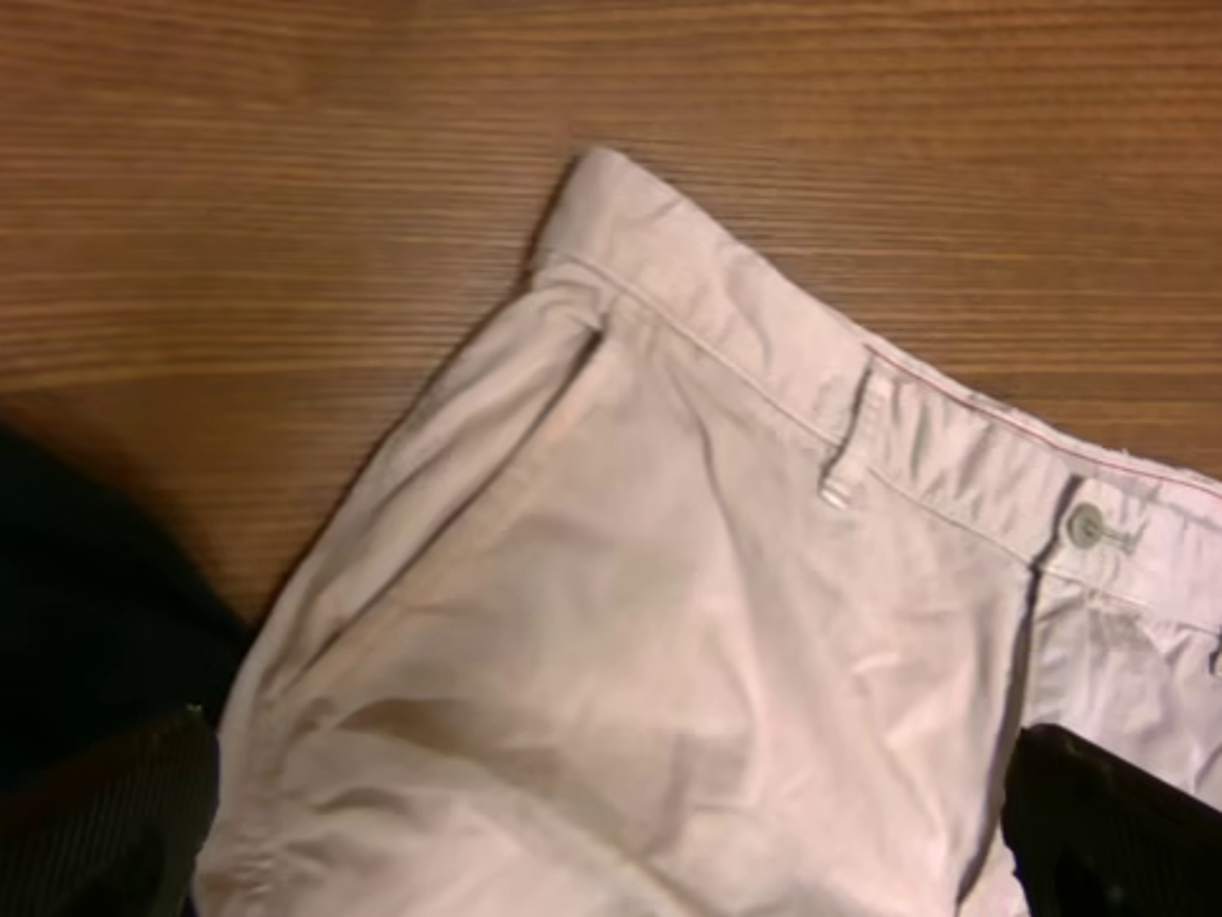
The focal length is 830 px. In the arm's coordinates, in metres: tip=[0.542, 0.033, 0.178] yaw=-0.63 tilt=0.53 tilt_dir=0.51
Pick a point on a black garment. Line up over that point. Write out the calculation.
Black garment: at (16, 625)
Where the gripper would land: (483, 576)
Offset right in the picture ≈ -0.131 m
Offset up in the picture ≈ -0.010 m
Picture right, in the arm's axes = (cos(yaw), sin(yaw)) = (cos(-0.63), sin(-0.63)) = (0.808, -0.589)
Picture up, in the arm's axes = (-sin(yaw), cos(yaw)) = (0.589, 0.808)
Move = offset right · picture right + offset up · picture up = -0.131 · (0.808, -0.589) + (-0.010) · (0.589, 0.808) = (-0.112, 0.069) m
Target = tip + move = (0.542, 0.033) + (-0.112, 0.069) = (0.430, 0.102) m
Length of the move = √((-0.112)² + 0.069²) = 0.132 m
Lined up before the move (within 0.02 m)? 0.132 ≥ 0.02, so no
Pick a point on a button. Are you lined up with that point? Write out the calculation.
Button: at (1085, 523)
Where the gripper would land: (483, 576)
Offset right in the picture ≈ 0.234 m
Offset up in the picture ≈ 0.016 m
Picture right, in the arm's axes = (cos(yaw), sin(yaw)) = (cos(-0.63), sin(-0.63)) = (0.808, -0.589)
Picture up, in the arm's axes = (-sin(yaw), cos(yaw)) = (0.589, 0.808)
Move = offset right · picture right + offset up · picture up = 0.234 · (0.808, -0.589) + 0.016 · (0.589, 0.808) = (0.198, -0.125) m
Target = tip + move = (0.542, 0.033) + (0.198, -0.125) = (0.740, -0.092) m
Length of the move = √(0.198² + (-0.125)²) = 0.234 m
Lined up (within 0.02 m)? 0.234 ≥ 0.02, so no
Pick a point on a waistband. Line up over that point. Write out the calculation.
Waistband: at (1169, 551)
Where the gripper would land: (483, 576)
Offset right in the picture ≈ 0.275 m
Offset up in the picture ≈ 0.005 m
Picture right, in the arm's axes = (cos(yaw), sin(yaw)) = (cos(-0.63), sin(-0.63)) = (0.808, -0.589)
Picture up, in the arm's axes = (-sin(yaw), cos(yaw)) = (0.589, 0.808)
Move = offset right · picture right + offset up · picture up = 0.275 · (0.808, -0.589) + 0.005 · (0.589, 0.808) = (0.225, -0.158) m
Target = tip + move = (0.542, 0.033) + (0.225, -0.158) = (0.767, -0.125) m
Length of the move = √(0.225² + (-0.158)²) = 0.275 m
Lined up before the move (within 0.02 m)? 0.275 ≥ 0.02, so no
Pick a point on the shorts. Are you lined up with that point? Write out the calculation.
Shorts: at (706, 587)
Where the gripper would land: (483, 576)
Offset right in the picture ≈ 0.078 m
Offset up in the picture ≈ -0.005 m
Picture right, in the arm's axes = (cos(yaw), sin(yaw)) = (cos(-0.63), sin(-0.63)) = (0.808, -0.589)
Picture up, in the arm's axes = (-sin(yaw), cos(yaw)) = (0.589, 0.808)
Move = offset right · picture right + offset up · picture up = 0.078 · (0.808, -0.589) + (-0.005) · (0.589, 0.808) = (0.060, -0.050) m
Target = tip + move = (0.542, 0.033) + (0.060, -0.050) = (0.602, -0.017) m
Length of the move = √(0.060² + (-0.050)²) = 0.078 m
Lined up (within 0.02 m)? 0.078 ≥ 0.02, so no
